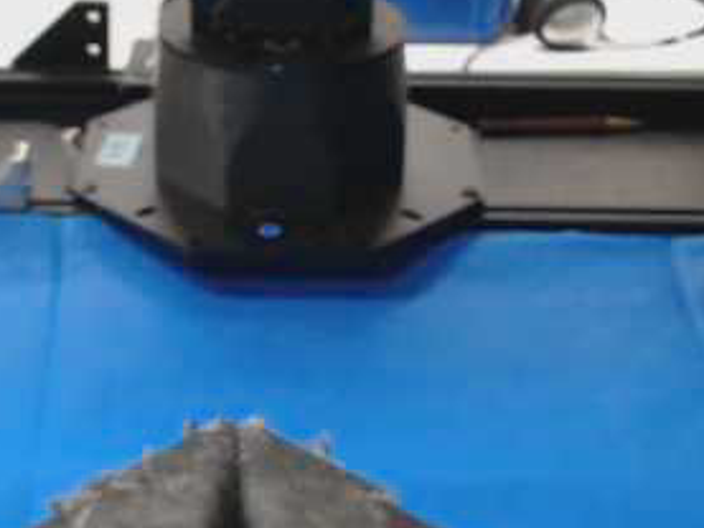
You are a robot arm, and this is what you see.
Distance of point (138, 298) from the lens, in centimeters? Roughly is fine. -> 64 cm, roughly.
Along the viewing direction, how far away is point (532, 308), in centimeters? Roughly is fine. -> I'd say 64 cm.
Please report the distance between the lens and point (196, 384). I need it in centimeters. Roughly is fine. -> Looks like 59 cm.
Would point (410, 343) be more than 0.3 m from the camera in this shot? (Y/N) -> Y
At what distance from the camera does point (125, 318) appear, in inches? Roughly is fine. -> It's about 25 in away.
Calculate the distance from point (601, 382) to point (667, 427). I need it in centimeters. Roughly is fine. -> That's roughly 3 cm.
